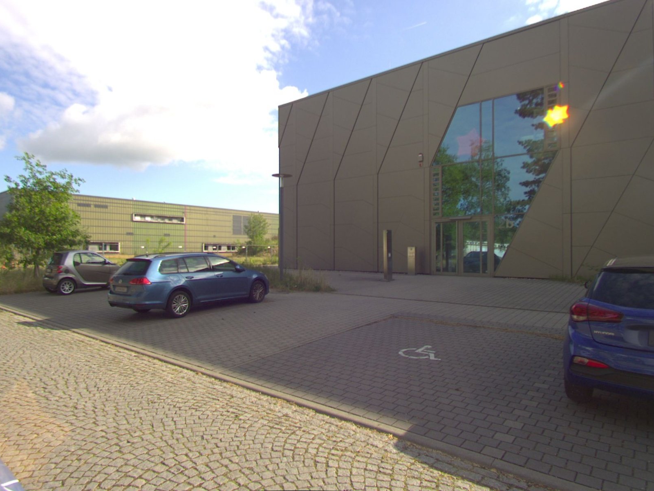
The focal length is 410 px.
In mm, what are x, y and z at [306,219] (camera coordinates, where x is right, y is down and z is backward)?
(-1202, -1460, -23740)

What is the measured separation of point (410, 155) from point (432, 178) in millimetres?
1561

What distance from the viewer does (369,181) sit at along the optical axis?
21166mm

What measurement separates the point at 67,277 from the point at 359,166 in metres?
14.2

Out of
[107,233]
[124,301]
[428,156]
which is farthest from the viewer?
[107,233]

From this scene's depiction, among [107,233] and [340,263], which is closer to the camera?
[340,263]

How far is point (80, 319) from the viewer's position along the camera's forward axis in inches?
371

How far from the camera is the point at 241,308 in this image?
10531 mm

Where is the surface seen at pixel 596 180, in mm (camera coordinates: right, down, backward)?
(9772, -2302, -15489)

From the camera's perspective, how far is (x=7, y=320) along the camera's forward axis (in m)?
9.01

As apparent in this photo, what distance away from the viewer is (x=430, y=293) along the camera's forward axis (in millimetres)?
12977

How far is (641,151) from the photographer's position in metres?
14.7

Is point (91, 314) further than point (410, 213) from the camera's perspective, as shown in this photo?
No

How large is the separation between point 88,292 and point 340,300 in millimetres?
10196

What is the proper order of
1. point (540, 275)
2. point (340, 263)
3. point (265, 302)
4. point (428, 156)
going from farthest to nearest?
point (340, 263), point (428, 156), point (540, 275), point (265, 302)

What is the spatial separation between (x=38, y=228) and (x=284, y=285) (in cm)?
1099

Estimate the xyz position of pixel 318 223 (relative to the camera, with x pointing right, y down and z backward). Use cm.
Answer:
(-49, -123, -2316)

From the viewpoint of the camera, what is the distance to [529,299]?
1129 cm

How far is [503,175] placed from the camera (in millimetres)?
42327

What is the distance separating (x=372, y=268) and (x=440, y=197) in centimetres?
477

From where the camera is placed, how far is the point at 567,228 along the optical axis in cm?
1598

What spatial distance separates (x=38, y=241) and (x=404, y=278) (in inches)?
609

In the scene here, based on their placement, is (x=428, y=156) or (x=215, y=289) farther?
(x=428, y=156)
